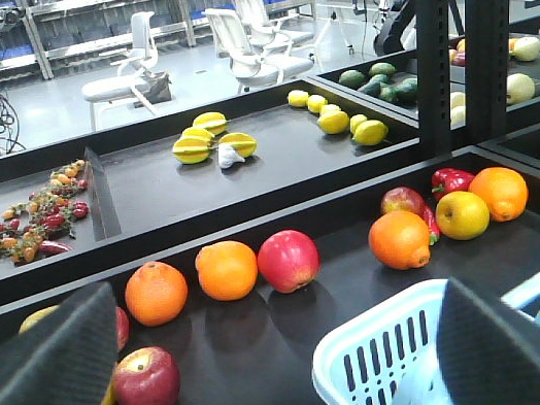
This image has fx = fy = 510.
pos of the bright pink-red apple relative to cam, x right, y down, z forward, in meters [0.011, 0.107, 0.754]
